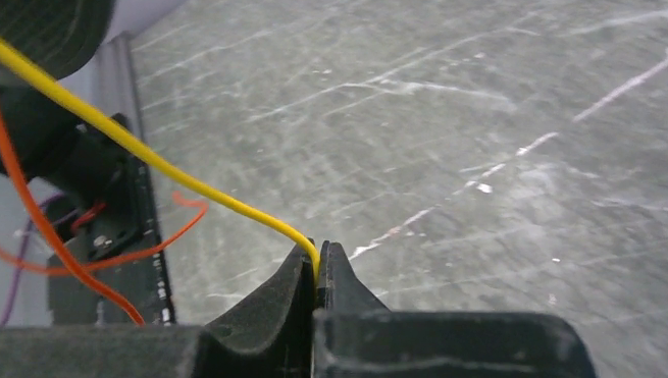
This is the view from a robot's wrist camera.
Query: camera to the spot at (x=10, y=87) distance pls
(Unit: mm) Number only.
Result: 366
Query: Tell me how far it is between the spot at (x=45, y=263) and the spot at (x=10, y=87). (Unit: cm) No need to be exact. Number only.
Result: 18
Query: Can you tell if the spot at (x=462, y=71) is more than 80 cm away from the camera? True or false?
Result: False
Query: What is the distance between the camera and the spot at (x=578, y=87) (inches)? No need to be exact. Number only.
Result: 12
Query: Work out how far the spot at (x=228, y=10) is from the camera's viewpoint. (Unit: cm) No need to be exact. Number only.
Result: 58
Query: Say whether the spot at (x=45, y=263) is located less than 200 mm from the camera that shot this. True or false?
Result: False
